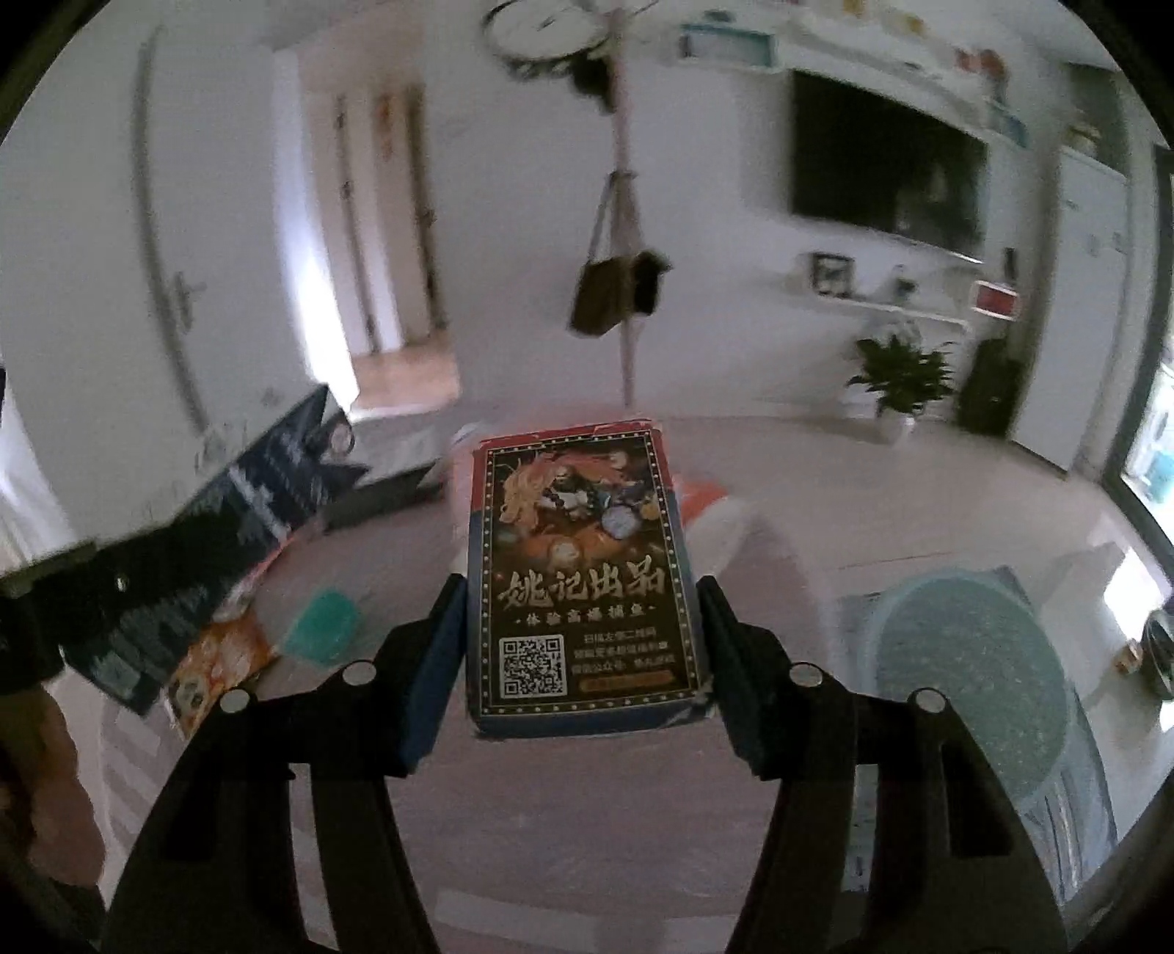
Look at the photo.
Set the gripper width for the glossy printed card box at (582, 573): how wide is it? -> I'd say 6.1cm.
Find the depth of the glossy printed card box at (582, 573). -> Approximately 12.1cm.
